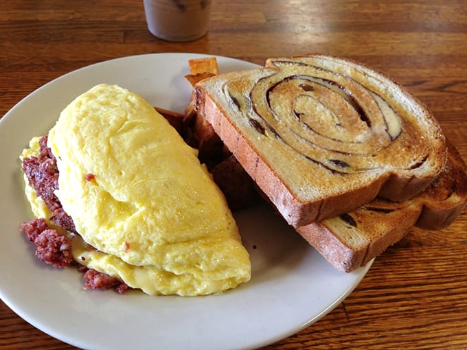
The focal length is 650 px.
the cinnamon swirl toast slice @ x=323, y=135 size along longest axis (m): 0.137
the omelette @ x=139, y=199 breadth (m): 0.078
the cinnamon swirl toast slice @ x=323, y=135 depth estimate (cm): 34.3
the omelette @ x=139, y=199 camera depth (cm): 30.5
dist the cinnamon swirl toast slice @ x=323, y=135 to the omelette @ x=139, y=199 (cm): 10.4
